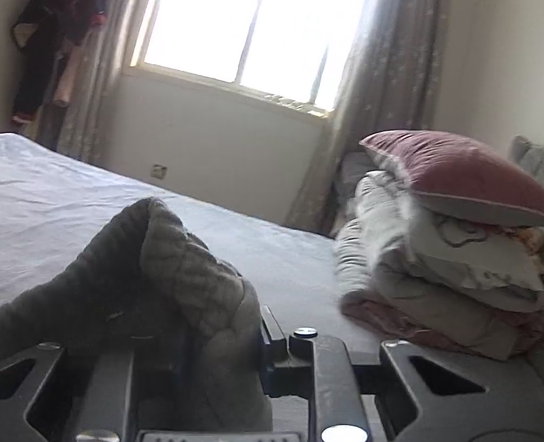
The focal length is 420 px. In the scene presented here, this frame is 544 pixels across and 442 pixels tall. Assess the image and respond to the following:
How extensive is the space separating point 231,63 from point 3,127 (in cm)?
153.8

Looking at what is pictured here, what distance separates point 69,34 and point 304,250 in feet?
6.18

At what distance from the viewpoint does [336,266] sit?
1163 mm

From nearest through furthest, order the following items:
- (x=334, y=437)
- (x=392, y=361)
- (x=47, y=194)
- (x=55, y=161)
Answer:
(x=334, y=437) → (x=392, y=361) → (x=47, y=194) → (x=55, y=161)

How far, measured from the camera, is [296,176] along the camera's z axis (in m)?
2.59

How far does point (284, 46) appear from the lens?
2.56 metres

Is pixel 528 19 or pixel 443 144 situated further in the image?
pixel 528 19

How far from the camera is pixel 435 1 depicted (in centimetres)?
221.3

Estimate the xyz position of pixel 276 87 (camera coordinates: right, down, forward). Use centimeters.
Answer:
(4.1, -86.0, 262.0)

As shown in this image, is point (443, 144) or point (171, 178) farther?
point (171, 178)

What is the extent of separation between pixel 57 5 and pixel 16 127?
818 mm

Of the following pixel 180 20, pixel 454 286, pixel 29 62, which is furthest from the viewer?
pixel 180 20

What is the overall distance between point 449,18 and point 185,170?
6.438ft

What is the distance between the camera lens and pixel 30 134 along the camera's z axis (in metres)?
2.27

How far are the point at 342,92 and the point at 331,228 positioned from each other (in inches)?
31.89

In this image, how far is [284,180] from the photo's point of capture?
8.510 feet

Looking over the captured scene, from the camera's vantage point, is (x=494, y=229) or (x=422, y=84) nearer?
(x=494, y=229)

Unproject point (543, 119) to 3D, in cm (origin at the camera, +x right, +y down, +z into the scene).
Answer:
(110.2, -39.5, 139.7)

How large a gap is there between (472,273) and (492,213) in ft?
0.44

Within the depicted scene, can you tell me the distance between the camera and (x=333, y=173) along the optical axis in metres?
2.42

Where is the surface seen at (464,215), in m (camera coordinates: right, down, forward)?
(0.411, -0.011, 0.827)

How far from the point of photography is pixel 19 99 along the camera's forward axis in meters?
2.20

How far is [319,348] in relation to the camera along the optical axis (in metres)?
0.09
